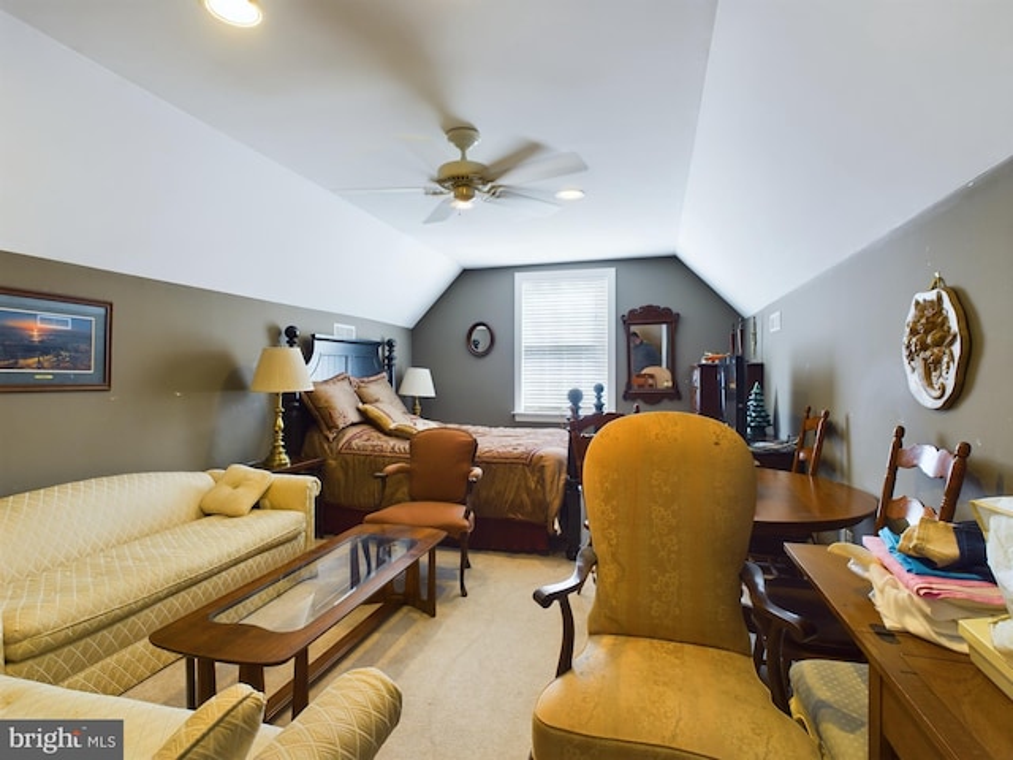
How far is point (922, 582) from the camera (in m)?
0.98
